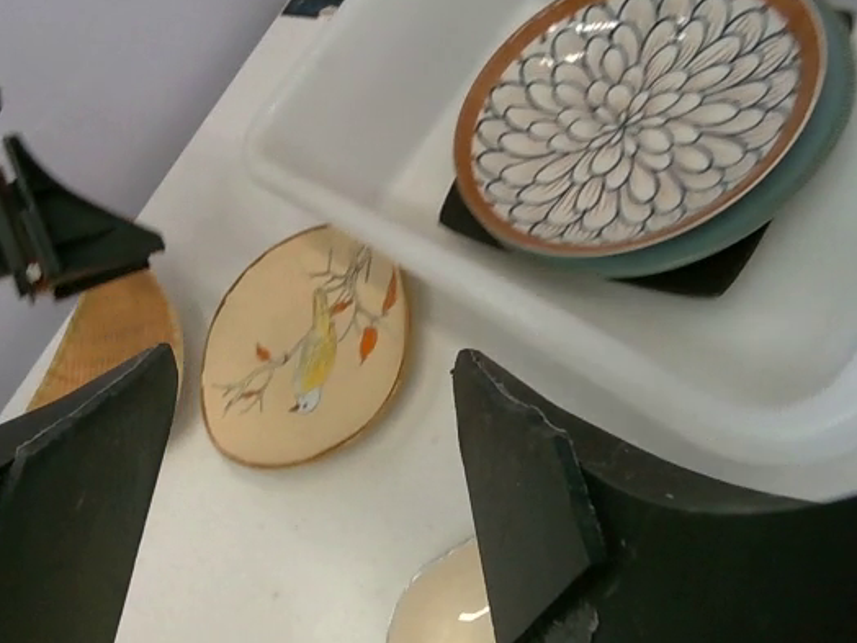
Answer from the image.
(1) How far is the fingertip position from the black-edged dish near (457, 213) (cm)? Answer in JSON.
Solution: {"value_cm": 32.3}
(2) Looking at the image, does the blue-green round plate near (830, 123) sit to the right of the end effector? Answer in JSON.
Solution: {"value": true}
